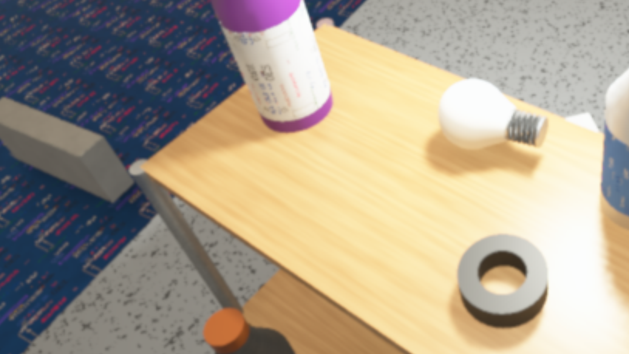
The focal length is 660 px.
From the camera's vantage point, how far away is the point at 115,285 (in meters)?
0.86

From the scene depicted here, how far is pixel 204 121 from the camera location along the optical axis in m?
0.61

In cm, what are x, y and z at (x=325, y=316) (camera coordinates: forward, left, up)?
(73.6, -1.4, -14.8)

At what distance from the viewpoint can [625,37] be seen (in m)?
0.91

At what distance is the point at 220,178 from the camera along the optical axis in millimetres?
562

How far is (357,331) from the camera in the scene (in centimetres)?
71.3

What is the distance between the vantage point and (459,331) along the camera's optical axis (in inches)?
16.37

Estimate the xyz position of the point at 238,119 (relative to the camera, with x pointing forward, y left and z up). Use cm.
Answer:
(60.5, 6.5, 5.1)

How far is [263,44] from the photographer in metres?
0.51

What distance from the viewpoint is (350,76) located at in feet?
1.99

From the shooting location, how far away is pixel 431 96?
562mm
